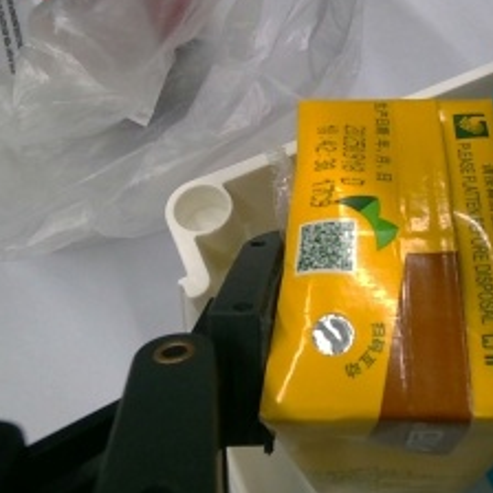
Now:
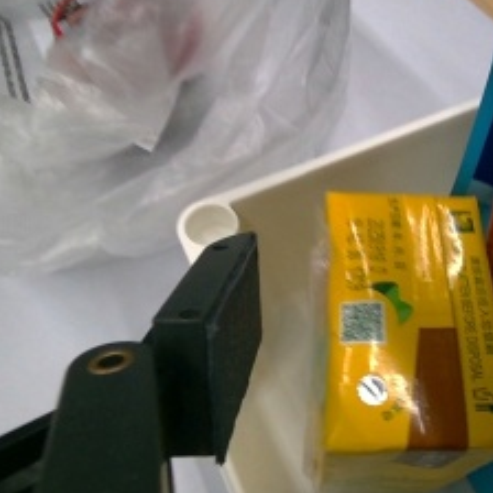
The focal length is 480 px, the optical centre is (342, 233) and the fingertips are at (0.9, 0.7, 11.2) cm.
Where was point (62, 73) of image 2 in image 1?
[47, 42]
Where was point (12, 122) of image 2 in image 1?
out of view
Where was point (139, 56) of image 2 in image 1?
[120, 22]
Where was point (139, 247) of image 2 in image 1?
[133, 228]
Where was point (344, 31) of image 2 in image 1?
out of view
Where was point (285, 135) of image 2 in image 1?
[287, 105]
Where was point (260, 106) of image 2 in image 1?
[260, 73]
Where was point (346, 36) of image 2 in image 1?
out of view
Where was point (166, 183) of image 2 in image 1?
[158, 160]
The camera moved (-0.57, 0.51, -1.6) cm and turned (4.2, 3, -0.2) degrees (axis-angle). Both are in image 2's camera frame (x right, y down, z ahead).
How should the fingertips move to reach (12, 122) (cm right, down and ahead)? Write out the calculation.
In image 1: out of view, so can't triangulate
Depth by eye ≈ 17.2 cm
Right of the camera ≈ -12.0 cm
Down from the camera ≈ -4.0 cm
Offset = (right, down, depth) - fingertips = (-12.0, -4.0, 17.2) - (0.9, 0.7, 11.2) = (-12.9, -4.7, 6.0) cm
Between the fingers? no
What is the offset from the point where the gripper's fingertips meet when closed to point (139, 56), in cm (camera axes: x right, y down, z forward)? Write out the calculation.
In image 1: (120, 22)
Lens distortion: small
With the camera's turn undone = (120, 22) rotated by (-4.2, -3, 0.2) degrees = (96, 57)
Disparity in x = 96 - 139 = -43 px
Pixels from centre = 96 - 342 = -246 px
Depth = (focal length * move right - pixels from centre * move ahead) / disparity = (480 * (-0.57) - (-246) * (-1.6)) / (-43) = (-273.6 - 393.6) / (-43) = -667.2 / (-43) = 15.5 cm
Right of the camera = (x - centre x) * depth / focal length = (139 - 342) * 15.5 / 480 = -6.6 cm
Down from the camera = (y - centre y) * depth / focal length = (56 - 233) * 15.5 / 480 = -5.7 cm
Offset = (right, down, depth) - fingertips = (-6.6, -5.7, 15.5) - (0.9, 0.7, 11.2) = (-7.5, -6.4, 4.3) cm
Between the fingers? no
